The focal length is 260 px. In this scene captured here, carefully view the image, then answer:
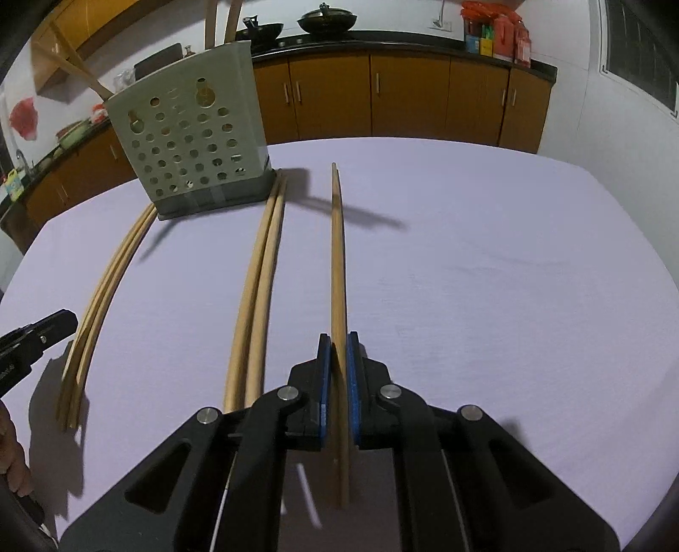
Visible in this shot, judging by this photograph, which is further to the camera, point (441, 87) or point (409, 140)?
point (441, 87)

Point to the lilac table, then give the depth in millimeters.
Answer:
[487, 276], 155 millimeters

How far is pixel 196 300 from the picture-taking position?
0.158 m

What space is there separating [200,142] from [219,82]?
0.180ft

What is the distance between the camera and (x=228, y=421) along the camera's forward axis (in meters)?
0.066

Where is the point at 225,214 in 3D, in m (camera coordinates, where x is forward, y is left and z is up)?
(0.220, 0.105, 0.057)

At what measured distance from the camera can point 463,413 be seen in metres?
0.062

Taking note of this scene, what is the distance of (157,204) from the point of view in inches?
8.45

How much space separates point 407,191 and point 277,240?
12.3cm

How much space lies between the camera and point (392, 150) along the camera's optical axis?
28.1cm

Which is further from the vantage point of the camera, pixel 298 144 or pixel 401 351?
pixel 298 144

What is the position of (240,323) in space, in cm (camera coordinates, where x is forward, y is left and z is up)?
(14.1, 5.7, -2.7)

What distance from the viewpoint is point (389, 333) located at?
136 millimetres

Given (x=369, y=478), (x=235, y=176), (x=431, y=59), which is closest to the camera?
(x=369, y=478)

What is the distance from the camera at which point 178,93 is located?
0.133 m

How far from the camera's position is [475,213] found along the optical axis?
19.9 centimetres

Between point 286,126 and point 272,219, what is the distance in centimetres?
121.9

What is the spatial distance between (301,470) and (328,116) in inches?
54.22
